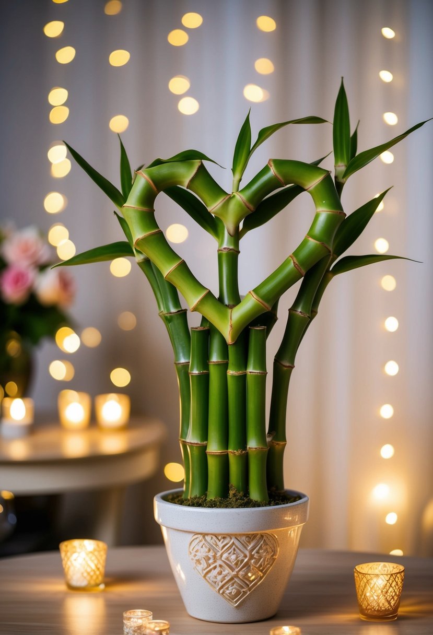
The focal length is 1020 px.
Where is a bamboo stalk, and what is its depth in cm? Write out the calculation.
Position in the image: (256, 413)
Opposite edges: (256, 326), (258, 499)
Size in the image = √((258 - 256)² + (499 - 326)²) = 173 px
Real size ≈ 14.8 cm
Depth = focal length · real size / size in the image = 1020 · 14.8 / 173 = 87.3 cm
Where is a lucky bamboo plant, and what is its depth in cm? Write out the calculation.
Position in the image: (233, 316)
Opposite edges: (214, 497), (249, 119)
Size in the image = √((249 - 214)² + (497 - 119)²) = 380 px
Real size ≈ 32.6 cm
Depth = focal length · real size / size in the image = 1020 · 32.6 / 380 = 87.5 cm
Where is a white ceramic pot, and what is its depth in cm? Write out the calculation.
Position in the image: (231, 556)
Opposite edges: (167, 553), (294, 559)
Size in the image = √((294 - 167)² + (559 - 553)²) = 127 px
Real size ≈ 10.6 cm
Depth = focal length · real size / size in the image = 1020 · 10.6 / 127 = 85.1 cm
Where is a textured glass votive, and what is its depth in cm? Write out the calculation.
Position in the image: (379, 590)
Opposite edges: (377, 621), (379, 562)
Size in the image = √((379 - 377)² + (621 - 562)²) = 59 px
Real size ≈ 5.1 cm
Depth = focal length · real size / size in the image = 1020 · 5.1 / 59 = 88.2 cm
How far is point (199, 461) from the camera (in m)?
0.887
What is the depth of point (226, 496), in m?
0.880
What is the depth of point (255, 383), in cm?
87.4
